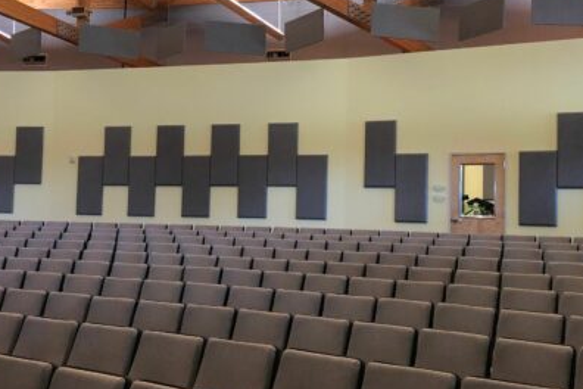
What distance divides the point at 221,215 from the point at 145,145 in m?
1.79

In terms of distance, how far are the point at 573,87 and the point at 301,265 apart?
17.6ft

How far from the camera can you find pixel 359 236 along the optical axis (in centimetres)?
872

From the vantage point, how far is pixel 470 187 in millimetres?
9908

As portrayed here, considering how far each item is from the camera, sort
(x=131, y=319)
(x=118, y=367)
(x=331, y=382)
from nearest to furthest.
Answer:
(x=331, y=382)
(x=118, y=367)
(x=131, y=319)

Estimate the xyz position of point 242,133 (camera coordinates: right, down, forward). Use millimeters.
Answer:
(-768, -952, 11362)

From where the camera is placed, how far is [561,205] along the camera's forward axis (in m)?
9.25

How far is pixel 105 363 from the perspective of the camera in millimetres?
3306

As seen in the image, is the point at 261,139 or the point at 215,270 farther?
the point at 261,139

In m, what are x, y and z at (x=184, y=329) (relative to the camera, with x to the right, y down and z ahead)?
(-0.57, 0.72, 3.89)

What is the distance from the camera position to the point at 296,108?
11.1 meters

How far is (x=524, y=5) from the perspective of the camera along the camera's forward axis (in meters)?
11.0

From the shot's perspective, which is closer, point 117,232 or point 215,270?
point 215,270

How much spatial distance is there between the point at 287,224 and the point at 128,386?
8420 mm

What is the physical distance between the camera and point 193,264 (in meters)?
6.01

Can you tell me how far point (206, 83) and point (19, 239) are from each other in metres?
4.54

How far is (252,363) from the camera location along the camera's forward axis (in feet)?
9.68

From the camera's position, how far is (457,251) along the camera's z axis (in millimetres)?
6602

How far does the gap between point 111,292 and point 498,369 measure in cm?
276

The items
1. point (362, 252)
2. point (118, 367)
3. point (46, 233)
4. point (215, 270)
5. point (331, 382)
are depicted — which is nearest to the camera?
point (331, 382)

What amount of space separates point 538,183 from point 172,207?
5.58 m

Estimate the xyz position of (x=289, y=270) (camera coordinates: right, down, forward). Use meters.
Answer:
(-0.02, 0.59, 5.65)

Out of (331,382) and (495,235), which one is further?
(495,235)
